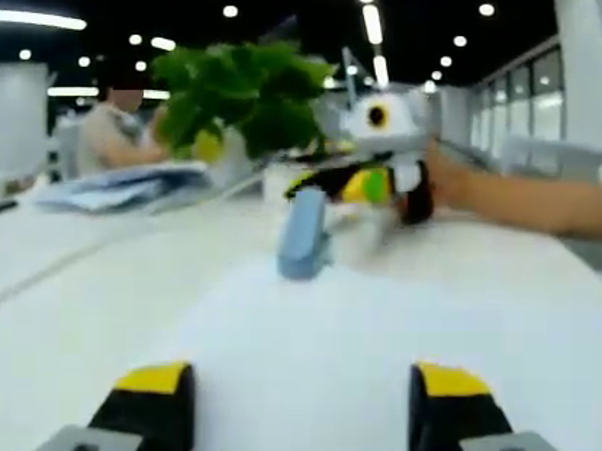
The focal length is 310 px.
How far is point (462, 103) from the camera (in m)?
5.650
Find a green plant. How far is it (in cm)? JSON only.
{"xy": [257, 90], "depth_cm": 37.5}
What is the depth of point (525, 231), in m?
0.323
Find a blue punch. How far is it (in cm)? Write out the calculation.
Pixel: (305, 242)
Edge pixels: (282, 234), (327, 234)
Span in the image = 327 − 282 = 45 px
Physical span ≈ 2.8 cm
Depth = focal length × physical span / span in the image = 310 × 2.8 / 45 = 19.3 cm
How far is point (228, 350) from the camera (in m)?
0.136
